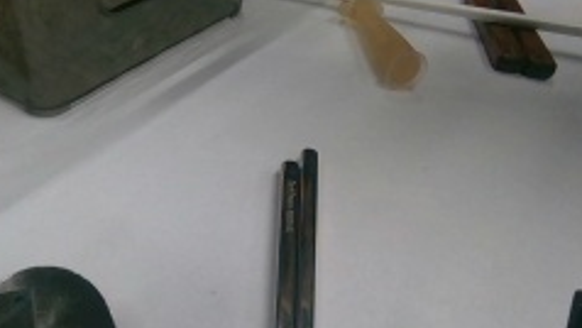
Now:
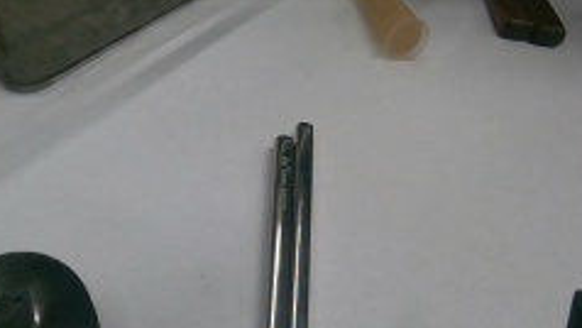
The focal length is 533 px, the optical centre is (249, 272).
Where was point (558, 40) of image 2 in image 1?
[549, 73]
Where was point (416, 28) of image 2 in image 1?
[415, 60]
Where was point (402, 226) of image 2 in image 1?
[401, 247]
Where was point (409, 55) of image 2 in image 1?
[408, 85]
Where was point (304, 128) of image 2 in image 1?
[309, 154]
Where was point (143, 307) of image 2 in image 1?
[157, 320]
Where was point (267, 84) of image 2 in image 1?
[273, 111]
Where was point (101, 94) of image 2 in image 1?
[116, 119]
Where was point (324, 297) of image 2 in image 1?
[328, 313]
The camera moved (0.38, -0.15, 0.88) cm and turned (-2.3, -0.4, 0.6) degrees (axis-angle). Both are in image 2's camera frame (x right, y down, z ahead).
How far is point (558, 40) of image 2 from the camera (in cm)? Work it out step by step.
Match in image 1: (549, 73)
Lens distortion: small
With the camera's turn undone = (549, 73) rotated by (2.3, 0.4, -0.6) degrees = (557, 44)
Disparity in y = 44 - 40 = 4 px, too small to triangulate
Depth ~ 27.9 cm
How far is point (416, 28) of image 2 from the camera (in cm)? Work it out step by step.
Match in image 1: (415, 60)
Lens distortion: small
With the camera's turn undone = (415, 60) rotated by (2.3, 0.4, -0.6) degrees = (420, 33)
Disparity in y = 33 - 28 = 5 px, too small to triangulate
Depth ~ 24.9 cm
